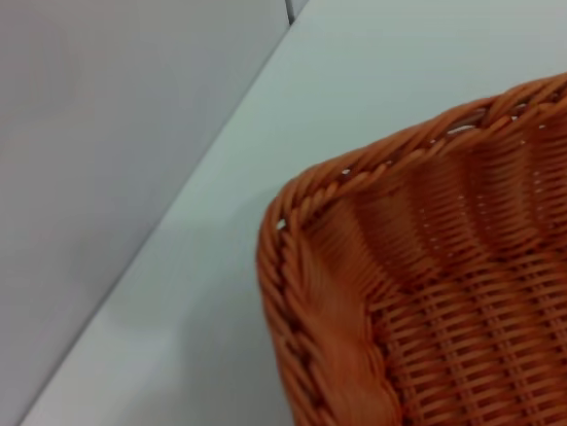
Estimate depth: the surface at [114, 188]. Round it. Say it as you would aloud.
eleven inches
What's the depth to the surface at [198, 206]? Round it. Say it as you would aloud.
fourteen inches
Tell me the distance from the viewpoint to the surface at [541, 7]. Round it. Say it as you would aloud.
fifteen inches
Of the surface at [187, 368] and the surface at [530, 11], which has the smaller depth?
the surface at [187, 368]
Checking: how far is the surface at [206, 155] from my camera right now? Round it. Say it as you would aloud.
fourteen inches
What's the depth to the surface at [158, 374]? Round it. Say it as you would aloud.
thirteen inches
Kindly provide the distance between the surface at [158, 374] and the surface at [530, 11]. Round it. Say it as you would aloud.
twelve inches
